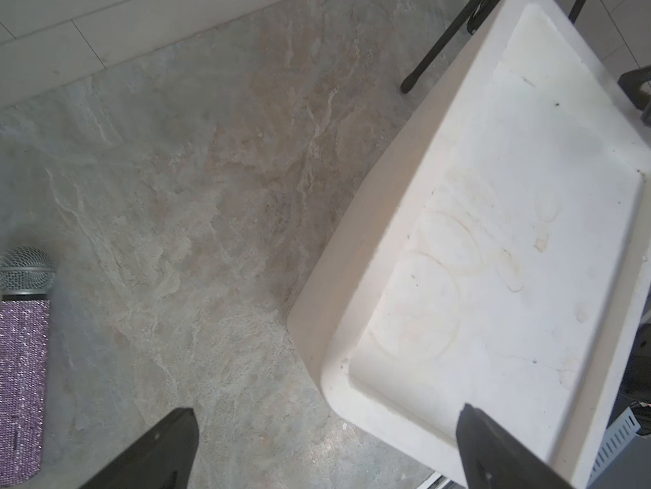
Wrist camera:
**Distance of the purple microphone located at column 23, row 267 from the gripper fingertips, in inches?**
15.5 inches

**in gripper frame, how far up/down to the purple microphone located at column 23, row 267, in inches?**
2.3 inches down

